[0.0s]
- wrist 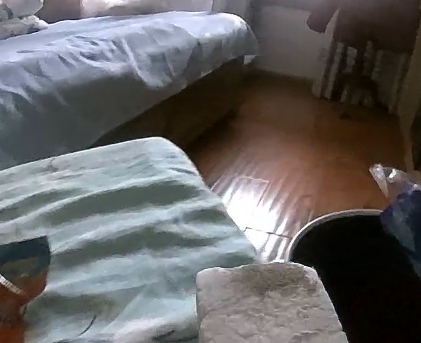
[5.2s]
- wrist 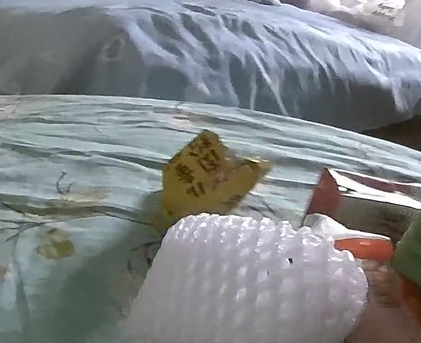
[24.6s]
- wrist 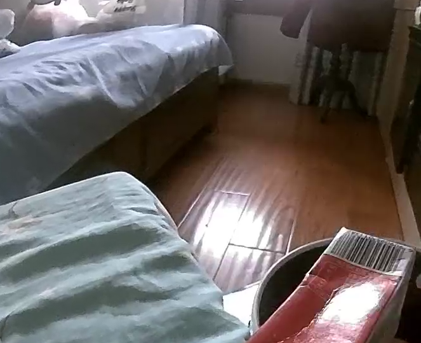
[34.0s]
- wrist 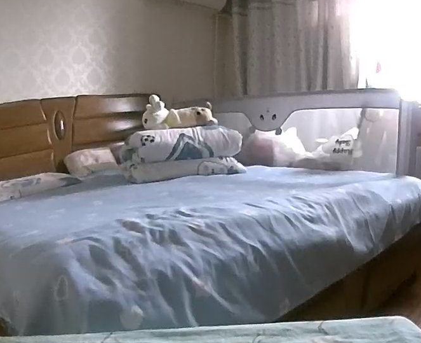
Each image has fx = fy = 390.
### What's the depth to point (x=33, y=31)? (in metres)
2.374m

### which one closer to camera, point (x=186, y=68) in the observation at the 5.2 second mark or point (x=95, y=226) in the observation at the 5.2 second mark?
point (x=95, y=226) in the observation at the 5.2 second mark

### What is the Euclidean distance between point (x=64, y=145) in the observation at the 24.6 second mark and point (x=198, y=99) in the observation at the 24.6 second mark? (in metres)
0.912m

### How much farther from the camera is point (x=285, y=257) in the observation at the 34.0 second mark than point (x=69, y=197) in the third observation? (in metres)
0.451m

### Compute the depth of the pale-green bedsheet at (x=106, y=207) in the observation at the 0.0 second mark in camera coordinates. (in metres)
0.291m

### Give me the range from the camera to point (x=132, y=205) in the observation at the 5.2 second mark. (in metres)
0.241m

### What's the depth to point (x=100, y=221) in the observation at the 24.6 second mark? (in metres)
0.308m

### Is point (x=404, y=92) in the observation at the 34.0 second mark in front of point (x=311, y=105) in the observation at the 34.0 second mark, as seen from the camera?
yes

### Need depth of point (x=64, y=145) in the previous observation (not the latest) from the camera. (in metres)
0.785m

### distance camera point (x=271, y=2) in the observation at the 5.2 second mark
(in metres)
1.760m

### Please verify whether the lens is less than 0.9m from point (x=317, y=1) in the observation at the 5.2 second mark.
no

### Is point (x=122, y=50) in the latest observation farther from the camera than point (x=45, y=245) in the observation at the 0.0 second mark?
yes

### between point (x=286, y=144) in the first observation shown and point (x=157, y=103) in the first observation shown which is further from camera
point (x=286, y=144) in the first observation shown

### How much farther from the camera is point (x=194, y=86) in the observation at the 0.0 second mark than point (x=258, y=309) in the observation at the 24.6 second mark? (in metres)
1.097m

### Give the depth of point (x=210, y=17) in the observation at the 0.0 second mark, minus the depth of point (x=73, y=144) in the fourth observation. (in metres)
-1.026m

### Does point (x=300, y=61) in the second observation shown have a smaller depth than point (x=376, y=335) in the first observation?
no

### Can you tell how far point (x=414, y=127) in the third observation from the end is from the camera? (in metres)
1.332m

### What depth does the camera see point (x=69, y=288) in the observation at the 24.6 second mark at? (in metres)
0.238m

